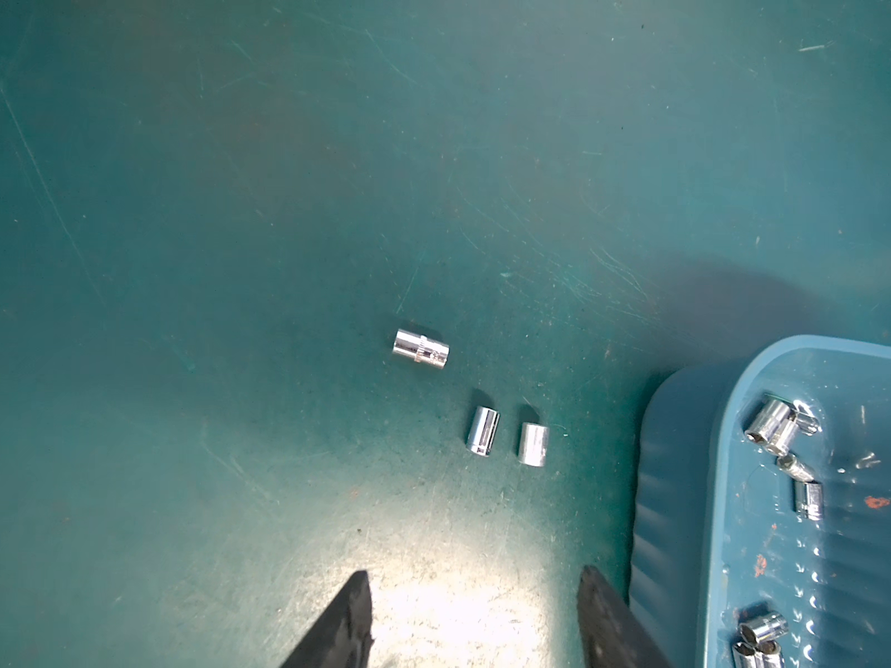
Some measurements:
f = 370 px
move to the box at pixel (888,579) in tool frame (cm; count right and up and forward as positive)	[22.4, -10.8, 6.4]
